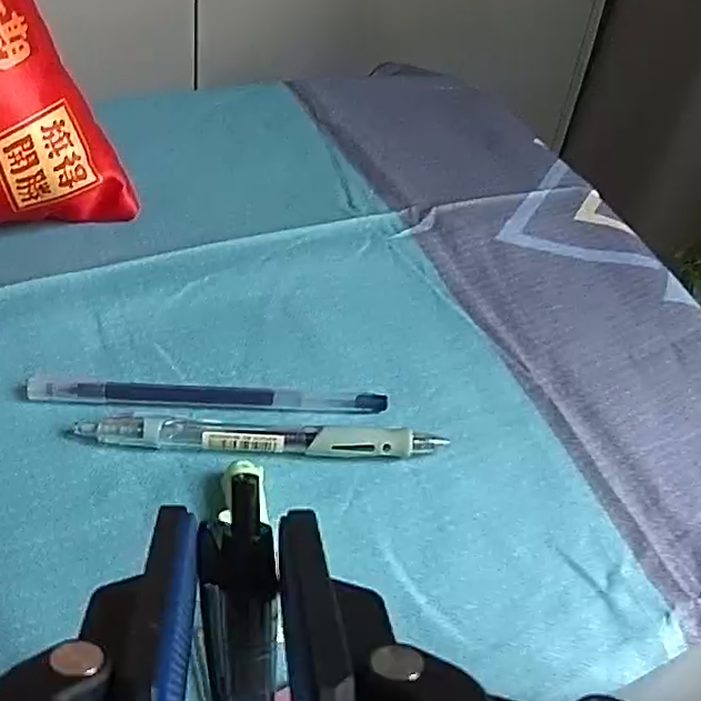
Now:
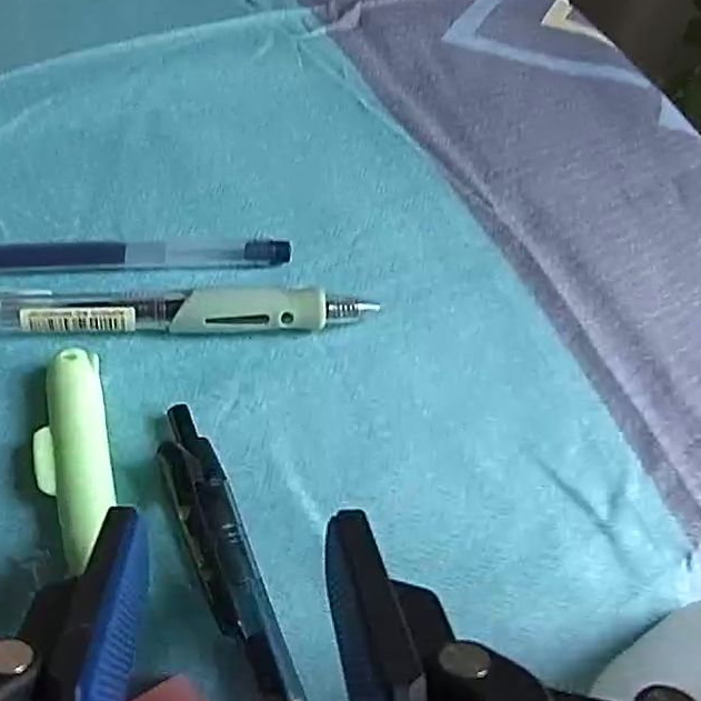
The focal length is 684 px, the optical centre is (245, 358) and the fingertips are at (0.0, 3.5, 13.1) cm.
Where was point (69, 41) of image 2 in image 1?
[215, 228]
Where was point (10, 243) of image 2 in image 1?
[185, 384]
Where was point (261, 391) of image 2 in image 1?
[367, 497]
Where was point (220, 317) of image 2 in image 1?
[341, 445]
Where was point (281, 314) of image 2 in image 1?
[382, 445]
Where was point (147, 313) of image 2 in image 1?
[291, 441]
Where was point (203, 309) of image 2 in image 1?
[330, 439]
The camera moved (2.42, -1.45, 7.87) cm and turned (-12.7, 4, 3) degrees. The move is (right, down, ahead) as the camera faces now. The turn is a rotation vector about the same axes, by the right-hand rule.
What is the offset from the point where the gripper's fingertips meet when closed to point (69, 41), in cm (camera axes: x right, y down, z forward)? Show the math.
In image 1: (215, 228)
Lens distortion: too large to triangulate
Depth by eye ≈ 23.7 cm
Right of the camera ≈ -6.8 cm
Down from the camera ≈ -12.2 cm
Offset = (right, down, depth) - fingertips = (-6.8, -12.2, 23.7) - (0.0, 3.5, 13.1) = (-6.8, -15.7, 10.6) cm
Between the fingers? no
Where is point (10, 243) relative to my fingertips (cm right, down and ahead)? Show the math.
In image 1: (185, 384)
Lens distortion: too large to triangulate
Depth by eye ≈ 18.9 cm
Right of the camera ≈ -6.9 cm
Down from the camera ≈ -3.3 cm
Offset = (right, down, depth) - fingertips = (-6.9, -3.3, 18.9) - (0.0, 3.5, 13.1) = (-6.9, -6.8, 5.8) cm
Between the fingers? no
